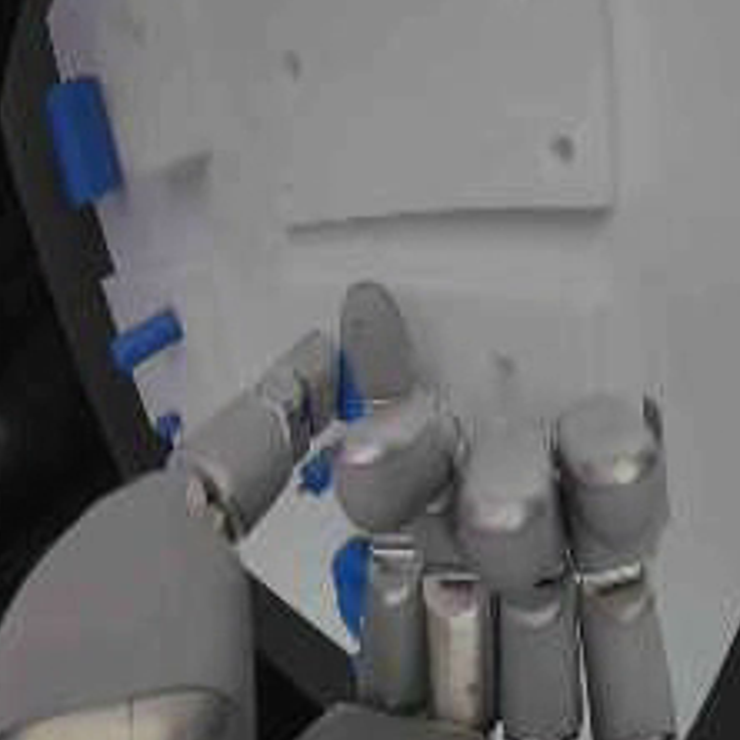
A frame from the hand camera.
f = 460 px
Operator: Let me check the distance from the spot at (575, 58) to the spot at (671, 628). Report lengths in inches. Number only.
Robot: 5.3
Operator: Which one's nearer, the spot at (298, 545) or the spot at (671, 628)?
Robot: spot at (671, 628)
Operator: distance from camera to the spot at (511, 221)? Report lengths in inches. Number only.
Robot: 4.6
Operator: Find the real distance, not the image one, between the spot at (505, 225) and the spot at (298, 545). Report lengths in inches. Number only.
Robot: 8.3
